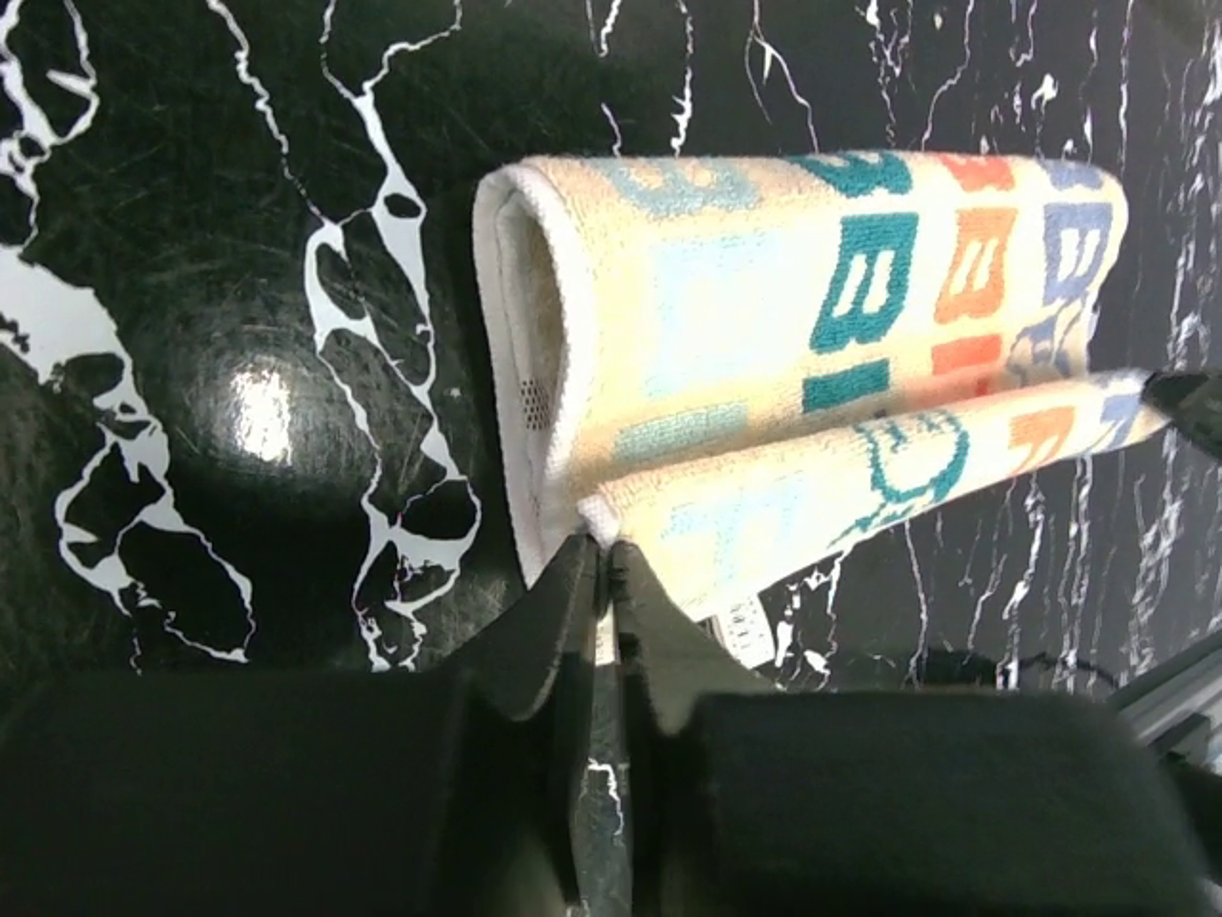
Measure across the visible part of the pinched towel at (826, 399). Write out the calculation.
True span ≈ 9.6 cm
Endpoints: (793, 159), (847, 547)
Span in the image = √((847 - 793)² + (547 - 159)²) = 392 px
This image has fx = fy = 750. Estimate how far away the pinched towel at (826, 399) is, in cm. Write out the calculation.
Distance = focal length × true span / span in the image = 750 × 9.6 / 392 = 18.4 cm
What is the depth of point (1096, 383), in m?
0.253
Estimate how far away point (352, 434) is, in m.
0.143
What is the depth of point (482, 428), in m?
0.160
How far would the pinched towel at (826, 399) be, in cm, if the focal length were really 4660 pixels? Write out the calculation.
Distance = focal length × true span / span in the image = 4660 × 9.6 / 392 = 114.1 cm
